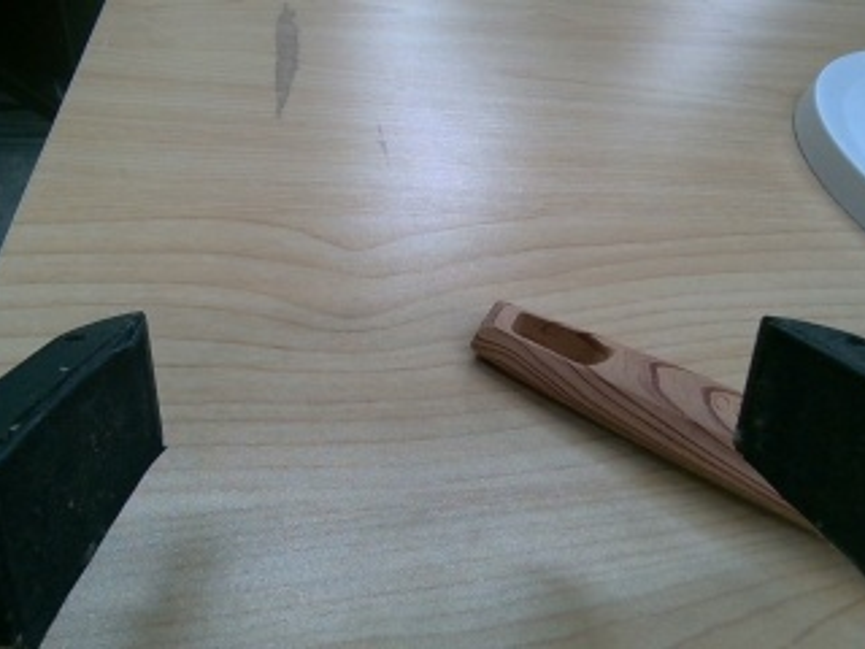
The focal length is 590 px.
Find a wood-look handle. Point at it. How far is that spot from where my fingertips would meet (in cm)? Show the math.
Where the fingertips would meet: pixel (439, 335), depth ≈ 11.2 cm
Wood-look handle: pixel (655, 401), depth ≈ 12.7 cm
Forward = object depth − fingertip depth = 12.7 − 11.2 = 1.5 cm
Right of the fingertips ≈ 4.8 cm
Down from the fingertips ≈ 1.5 cm
Straight-line distance = √(forward² + right² + down²) = √(1.5² + 4.8² + 1.5²) = 5.2 cm
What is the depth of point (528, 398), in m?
0.140
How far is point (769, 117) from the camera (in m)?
0.244
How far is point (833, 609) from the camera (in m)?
0.115
